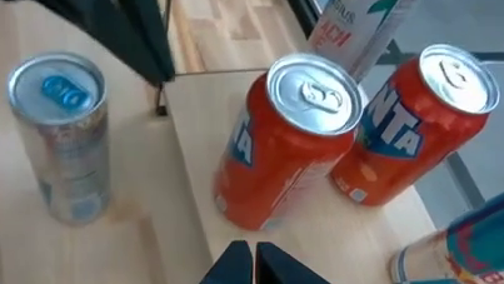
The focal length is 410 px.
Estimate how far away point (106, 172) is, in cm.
29.2
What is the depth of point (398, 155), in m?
0.27
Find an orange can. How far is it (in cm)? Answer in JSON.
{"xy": [434, 101], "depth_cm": 23.7}
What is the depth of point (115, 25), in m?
0.15
